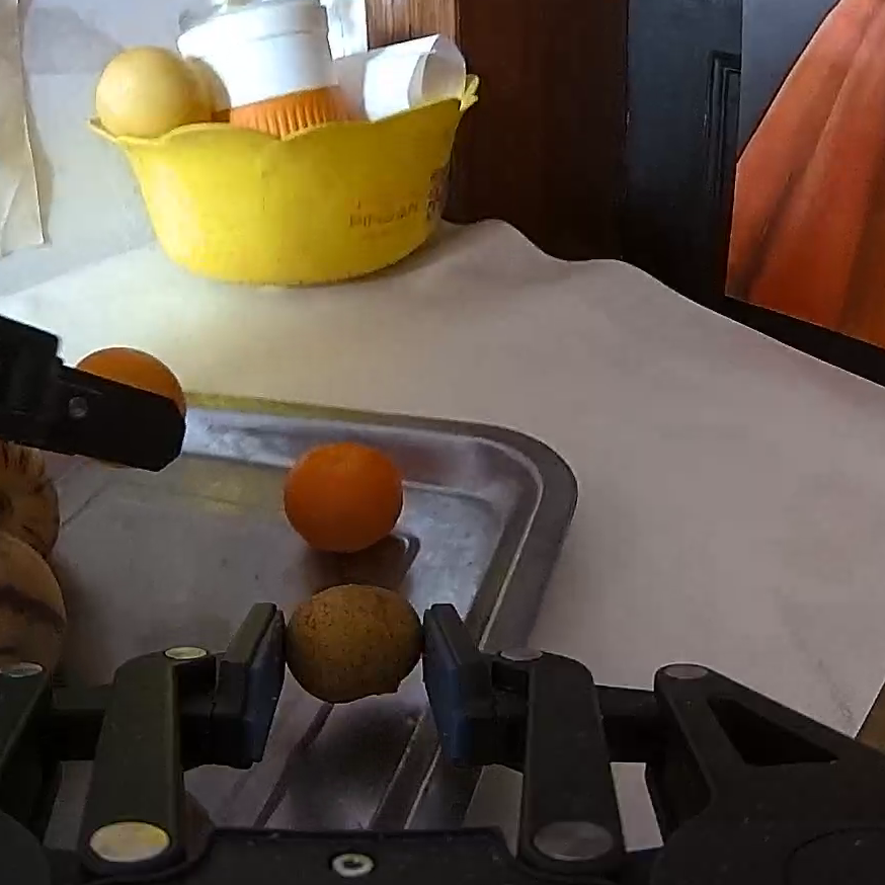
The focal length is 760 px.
[request] If a depth map placed the brownish-yellow fruit @ (357,637) at the distance where the small orange fruit @ (341,495) really is, would the mapped distance for the brownish-yellow fruit @ (357,637) be too high or too low?
Options: too low | too high
[reply] too high
[request] In a depth visualization where nearer surfaces are drawn brighter, which would appear darker, the brownish-yellow fruit @ (357,637) or the small orange fruit @ (341,495)?
Options: the small orange fruit | the brownish-yellow fruit
[reply] the small orange fruit
[request] Which of the brownish-yellow fruit @ (357,637) or the small orange fruit @ (341,495) would a wiper moving downward from the image's top border reach sooner?
Options: the brownish-yellow fruit | the small orange fruit
[reply] the small orange fruit
